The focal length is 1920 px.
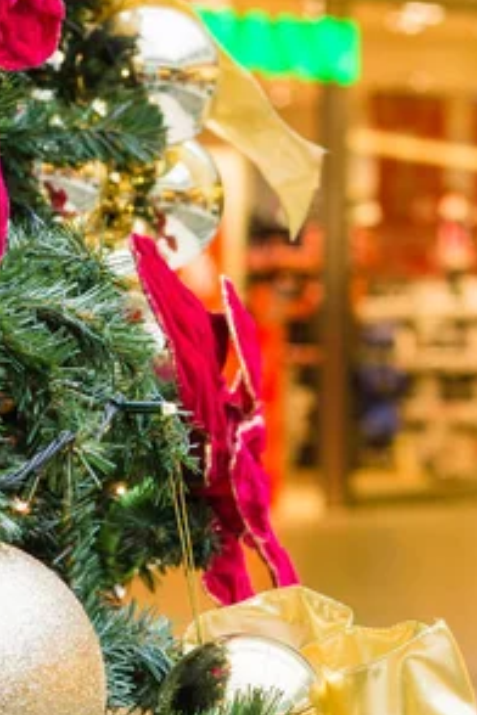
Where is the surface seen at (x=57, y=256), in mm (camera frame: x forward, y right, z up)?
(1073, -101, 56)

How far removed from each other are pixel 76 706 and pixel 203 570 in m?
0.44

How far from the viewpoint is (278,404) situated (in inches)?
394

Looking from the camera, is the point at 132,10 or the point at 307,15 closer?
the point at 132,10

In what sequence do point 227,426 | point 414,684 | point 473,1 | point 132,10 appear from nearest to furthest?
point 414,684, point 227,426, point 132,10, point 473,1

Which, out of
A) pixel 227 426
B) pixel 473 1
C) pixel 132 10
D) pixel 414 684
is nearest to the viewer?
pixel 414 684

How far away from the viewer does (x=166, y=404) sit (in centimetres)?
103

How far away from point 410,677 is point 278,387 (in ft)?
29.6

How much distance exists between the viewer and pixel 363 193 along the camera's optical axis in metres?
10.3

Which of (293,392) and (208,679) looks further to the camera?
(293,392)

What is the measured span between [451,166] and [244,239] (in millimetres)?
1509

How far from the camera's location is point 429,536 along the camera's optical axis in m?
10.2

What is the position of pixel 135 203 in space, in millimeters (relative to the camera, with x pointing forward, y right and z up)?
(1463, -78, 117)

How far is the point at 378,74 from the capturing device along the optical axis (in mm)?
10204

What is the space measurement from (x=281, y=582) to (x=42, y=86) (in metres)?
0.41

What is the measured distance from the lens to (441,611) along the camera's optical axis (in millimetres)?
8415

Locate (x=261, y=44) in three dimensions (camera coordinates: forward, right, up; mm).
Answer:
(9543, 115, 1541)

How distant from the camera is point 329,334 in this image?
32.8 ft

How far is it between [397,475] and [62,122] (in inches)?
359

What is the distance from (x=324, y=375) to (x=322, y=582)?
5.36 ft

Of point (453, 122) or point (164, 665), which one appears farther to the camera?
point (453, 122)

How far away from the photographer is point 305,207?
1.47 meters

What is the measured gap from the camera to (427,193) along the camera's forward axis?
10674mm
